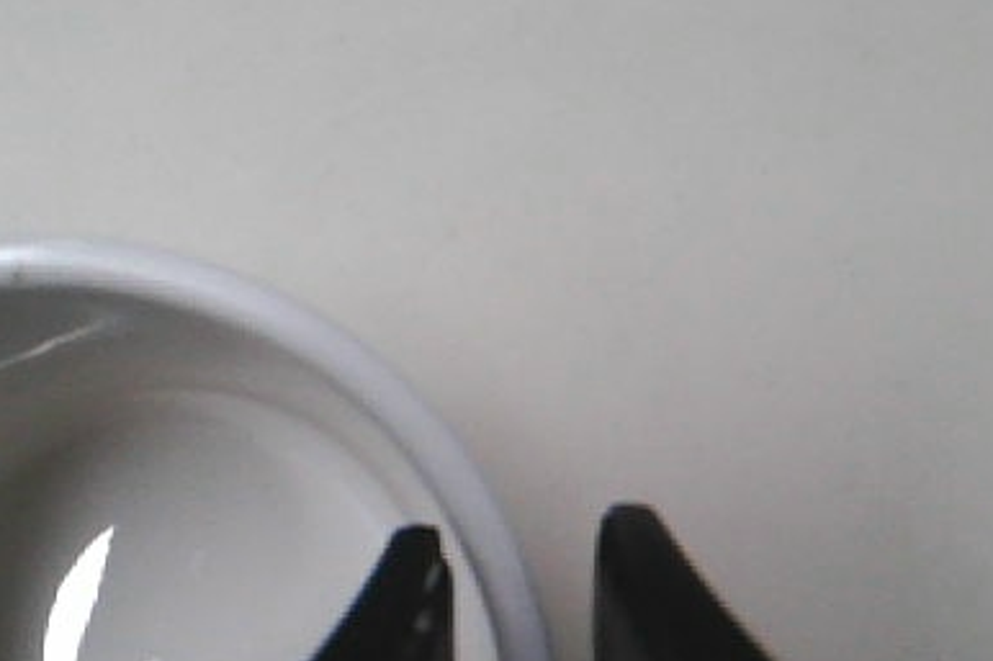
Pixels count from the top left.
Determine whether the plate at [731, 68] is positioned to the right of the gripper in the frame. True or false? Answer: True.
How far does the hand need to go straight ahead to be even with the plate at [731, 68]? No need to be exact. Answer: 0.12 meters.
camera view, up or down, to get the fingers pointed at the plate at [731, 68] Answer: Up.
